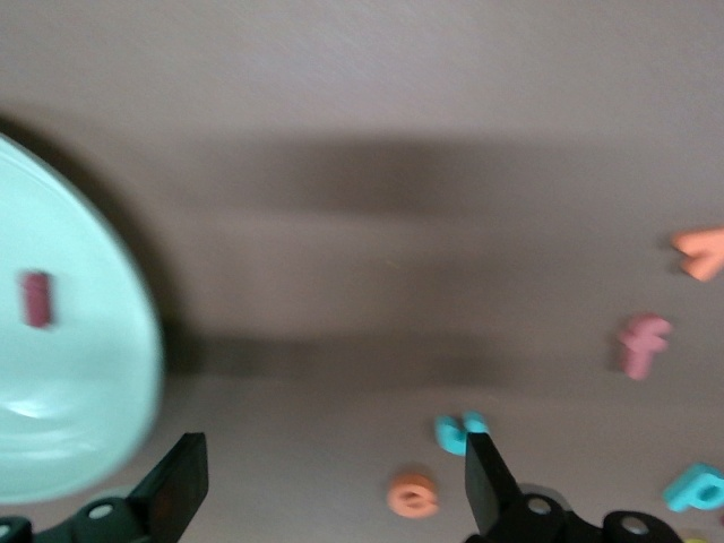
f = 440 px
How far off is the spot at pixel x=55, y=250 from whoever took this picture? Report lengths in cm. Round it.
Its depth is about 19 centimeters.
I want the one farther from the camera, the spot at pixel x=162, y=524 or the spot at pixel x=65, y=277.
The farther one is the spot at pixel x=65, y=277.
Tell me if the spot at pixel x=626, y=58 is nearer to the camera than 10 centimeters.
no
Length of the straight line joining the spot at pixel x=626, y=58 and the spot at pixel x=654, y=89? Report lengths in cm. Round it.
About 2 centimeters, straight-line.
